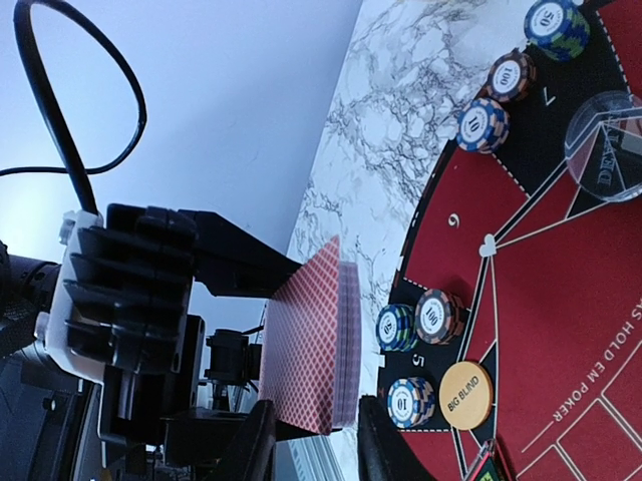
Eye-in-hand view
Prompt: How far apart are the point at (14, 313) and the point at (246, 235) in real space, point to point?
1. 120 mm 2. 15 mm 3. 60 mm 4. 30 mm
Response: 1

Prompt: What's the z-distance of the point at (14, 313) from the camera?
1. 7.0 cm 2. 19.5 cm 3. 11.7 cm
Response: 3

